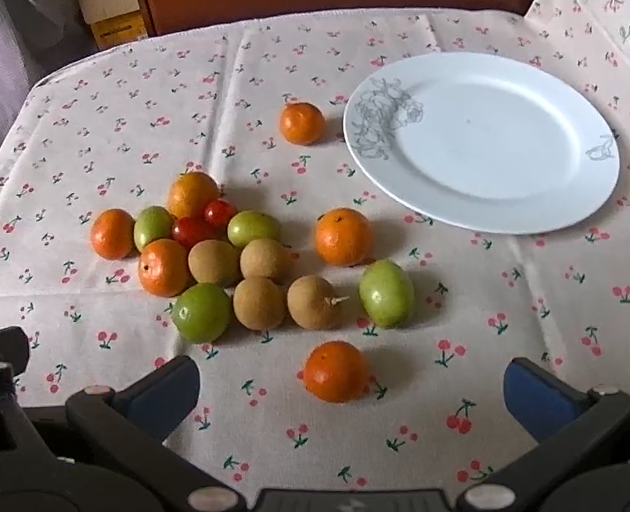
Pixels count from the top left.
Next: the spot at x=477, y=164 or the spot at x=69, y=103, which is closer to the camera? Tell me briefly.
The spot at x=477, y=164, I think.

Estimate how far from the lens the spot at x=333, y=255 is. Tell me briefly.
25.6 cm, roughly.

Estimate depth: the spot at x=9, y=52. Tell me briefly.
Roughly 49.0 cm.

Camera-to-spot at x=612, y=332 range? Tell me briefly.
The camera is 21.9 cm from the spot at x=612, y=332.

